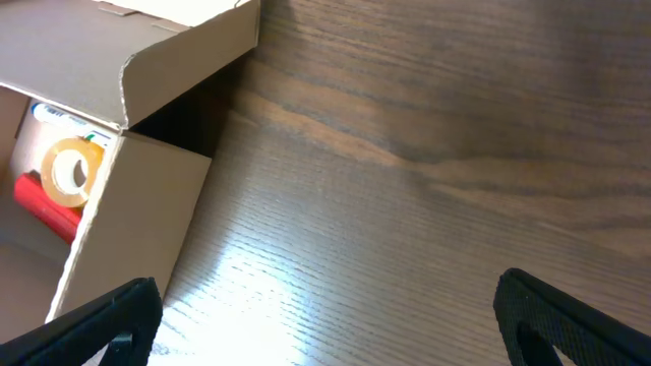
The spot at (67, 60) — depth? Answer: About 207 mm.
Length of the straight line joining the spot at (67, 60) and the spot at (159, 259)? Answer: About 144 mm.
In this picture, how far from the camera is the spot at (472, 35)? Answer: About 237 mm.
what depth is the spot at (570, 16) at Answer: About 228 mm.
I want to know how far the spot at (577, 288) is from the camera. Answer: About 218 mm.
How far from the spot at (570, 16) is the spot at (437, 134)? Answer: About 121 mm.
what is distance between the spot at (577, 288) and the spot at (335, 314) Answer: About 165 mm.
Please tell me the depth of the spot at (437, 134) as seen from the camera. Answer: About 238 mm.
